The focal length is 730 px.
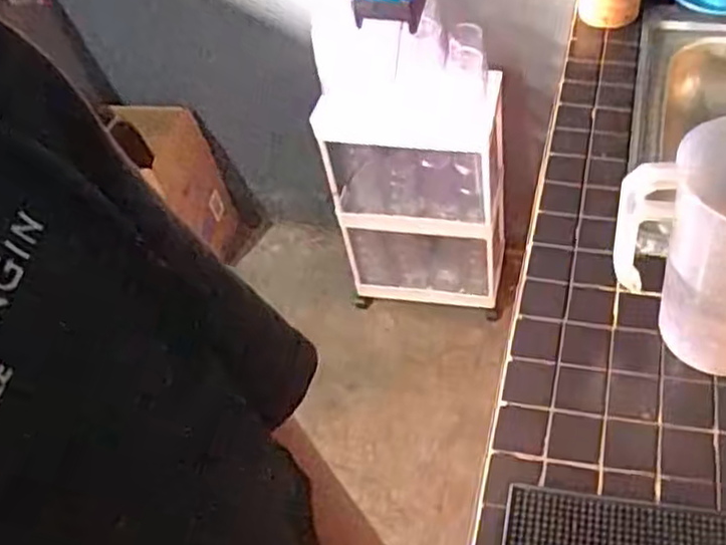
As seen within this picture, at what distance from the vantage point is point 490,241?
165.0 centimetres

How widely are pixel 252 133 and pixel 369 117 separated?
21.79 inches

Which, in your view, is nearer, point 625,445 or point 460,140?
point 625,445

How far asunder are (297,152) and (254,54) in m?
0.29

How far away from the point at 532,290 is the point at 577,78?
0.41m

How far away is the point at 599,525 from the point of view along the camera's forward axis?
0.60 m

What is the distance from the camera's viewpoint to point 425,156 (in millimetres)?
1536

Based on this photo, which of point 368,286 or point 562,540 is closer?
point 562,540

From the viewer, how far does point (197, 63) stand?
1846 millimetres

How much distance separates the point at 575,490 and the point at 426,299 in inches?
48.51

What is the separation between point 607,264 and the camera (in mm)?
773

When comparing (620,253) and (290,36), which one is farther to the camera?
(290,36)

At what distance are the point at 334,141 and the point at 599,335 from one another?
3.096 feet

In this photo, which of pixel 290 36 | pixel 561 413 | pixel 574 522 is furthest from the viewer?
pixel 290 36

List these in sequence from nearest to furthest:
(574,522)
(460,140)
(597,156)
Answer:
(574,522)
(597,156)
(460,140)

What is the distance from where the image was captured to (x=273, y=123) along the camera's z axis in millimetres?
1889

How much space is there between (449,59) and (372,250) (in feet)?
1.88

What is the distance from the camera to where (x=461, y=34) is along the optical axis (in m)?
1.42

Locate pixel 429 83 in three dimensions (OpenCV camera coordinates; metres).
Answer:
(0.131, -0.366, 1.410)

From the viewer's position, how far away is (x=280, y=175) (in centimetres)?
204.4

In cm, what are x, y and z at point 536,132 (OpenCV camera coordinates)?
(40.1, -32.3, 164.5)

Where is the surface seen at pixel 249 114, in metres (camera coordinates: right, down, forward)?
(-0.274, -0.395, 1.899)

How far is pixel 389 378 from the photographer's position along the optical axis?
1743 millimetres
